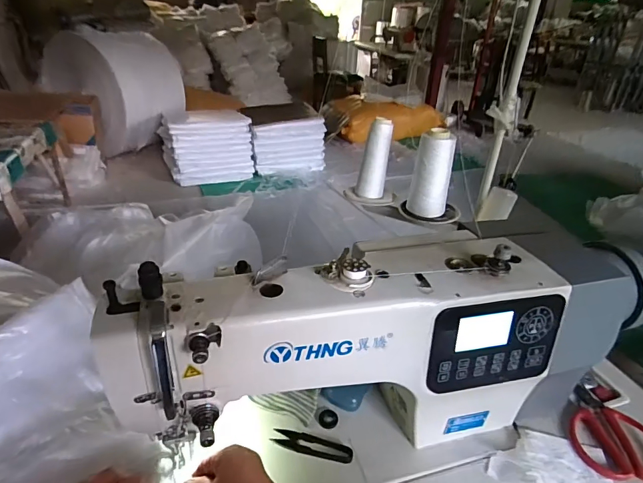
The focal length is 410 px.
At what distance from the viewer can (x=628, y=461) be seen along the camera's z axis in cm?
49.6

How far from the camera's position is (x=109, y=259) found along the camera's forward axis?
155.7cm

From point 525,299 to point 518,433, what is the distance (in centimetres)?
22.8

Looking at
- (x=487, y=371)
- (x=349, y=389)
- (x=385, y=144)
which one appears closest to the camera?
(x=487, y=371)

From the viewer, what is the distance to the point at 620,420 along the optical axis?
1.785ft

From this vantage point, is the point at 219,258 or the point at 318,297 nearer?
the point at 318,297

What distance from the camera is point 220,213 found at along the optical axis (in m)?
1.81

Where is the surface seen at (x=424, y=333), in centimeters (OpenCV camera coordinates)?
(10.1, 9.0, 40.2)

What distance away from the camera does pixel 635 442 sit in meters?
0.52

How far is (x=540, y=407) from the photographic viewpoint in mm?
549

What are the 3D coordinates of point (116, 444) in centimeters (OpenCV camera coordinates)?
(-22.8, 22.6, 45.1)

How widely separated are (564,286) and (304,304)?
27.3cm

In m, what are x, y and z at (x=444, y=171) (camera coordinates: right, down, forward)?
(0.238, -0.135, 0.793)

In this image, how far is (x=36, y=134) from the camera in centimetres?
217.6

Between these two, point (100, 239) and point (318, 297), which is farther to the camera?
point (100, 239)

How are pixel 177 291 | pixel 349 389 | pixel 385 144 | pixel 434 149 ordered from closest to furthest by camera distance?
1. pixel 177 291
2. pixel 349 389
3. pixel 434 149
4. pixel 385 144

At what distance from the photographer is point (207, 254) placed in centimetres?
173.2

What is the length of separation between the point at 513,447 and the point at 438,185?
477 mm

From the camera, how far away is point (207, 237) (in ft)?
5.68

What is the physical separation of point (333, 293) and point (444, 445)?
276mm

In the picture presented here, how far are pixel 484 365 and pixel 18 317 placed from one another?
1.811 ft

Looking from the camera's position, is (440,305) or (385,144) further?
(385,144)

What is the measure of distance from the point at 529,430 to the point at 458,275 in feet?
0.86
